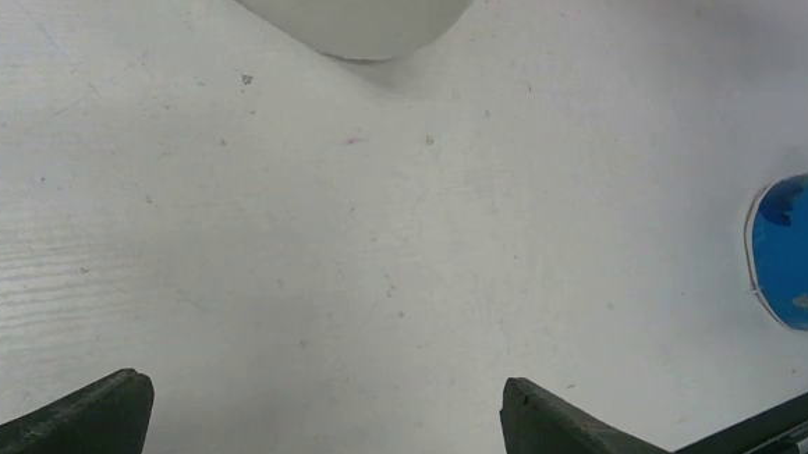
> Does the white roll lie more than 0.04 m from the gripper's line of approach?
No.
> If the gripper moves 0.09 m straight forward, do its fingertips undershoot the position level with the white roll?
Yes.
